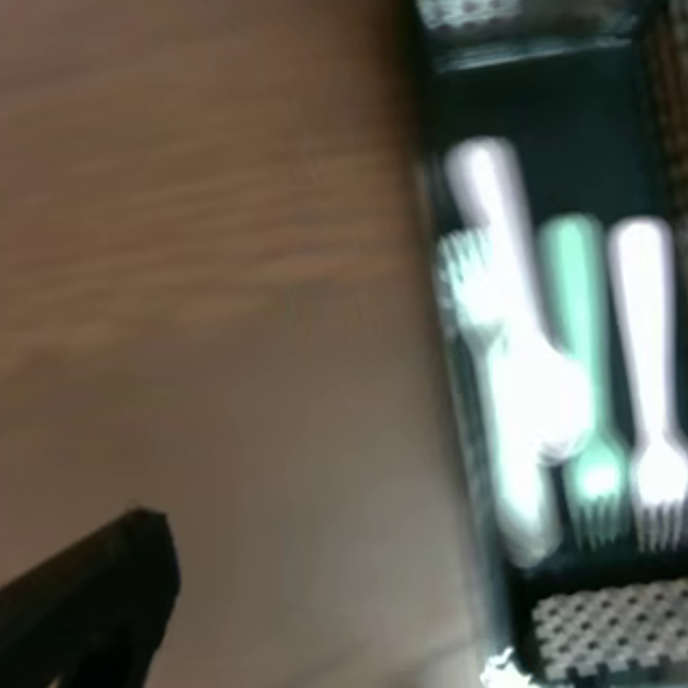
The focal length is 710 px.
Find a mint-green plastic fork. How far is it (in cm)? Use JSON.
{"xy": [570, 236], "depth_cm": 34.4}
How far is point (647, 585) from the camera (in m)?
0.335
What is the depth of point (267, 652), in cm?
35.1
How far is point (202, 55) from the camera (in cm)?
36.3
